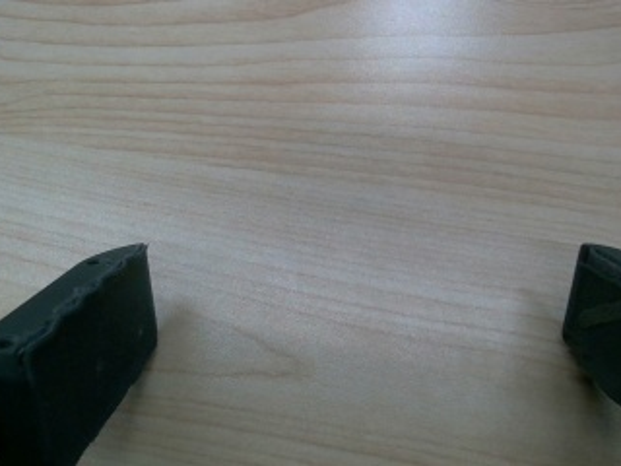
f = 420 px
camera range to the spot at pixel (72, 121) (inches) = 5
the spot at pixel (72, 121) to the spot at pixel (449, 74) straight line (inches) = 5
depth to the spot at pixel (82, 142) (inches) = 5
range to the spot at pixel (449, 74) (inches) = 5
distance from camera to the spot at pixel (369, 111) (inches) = 5
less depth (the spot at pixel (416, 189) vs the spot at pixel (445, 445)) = spot at pixel (445, 445)
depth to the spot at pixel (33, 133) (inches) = 5
